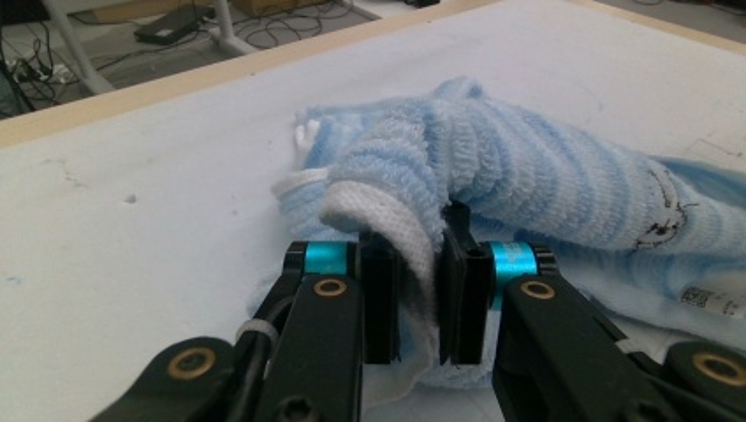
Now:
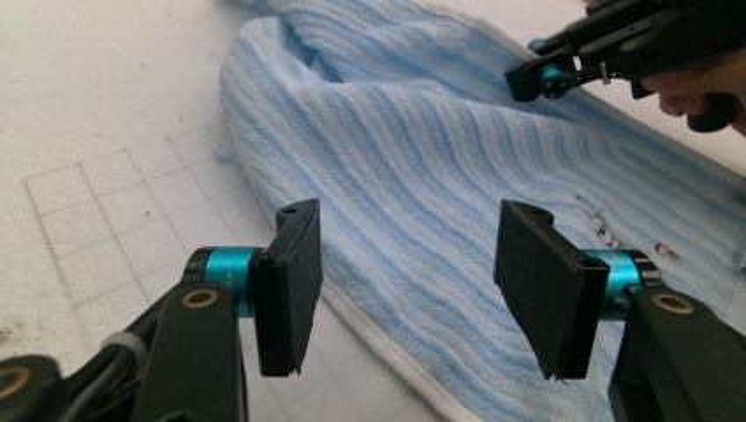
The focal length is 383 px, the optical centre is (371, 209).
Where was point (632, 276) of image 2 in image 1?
on the gripper
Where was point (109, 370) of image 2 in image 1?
on the gripper
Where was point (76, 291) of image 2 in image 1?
out of view
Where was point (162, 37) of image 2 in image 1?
[228, 260]
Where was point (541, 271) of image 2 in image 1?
on the gripper
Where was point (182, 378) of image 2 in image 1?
on the gripper
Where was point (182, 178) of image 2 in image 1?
out of view
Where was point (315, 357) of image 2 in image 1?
out of view
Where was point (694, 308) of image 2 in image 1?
on the gripper
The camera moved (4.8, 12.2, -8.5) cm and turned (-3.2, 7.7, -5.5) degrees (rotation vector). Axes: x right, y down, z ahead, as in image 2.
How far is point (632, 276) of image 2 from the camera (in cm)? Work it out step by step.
Same point in image 1: it moves with the camera, so can't triangulate
Depth ≈ 7.4 cm
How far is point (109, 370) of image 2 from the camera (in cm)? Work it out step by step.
Same point in image 1: it moves with the camera, so can't triangulate
Depth ≈ 5.7 cm
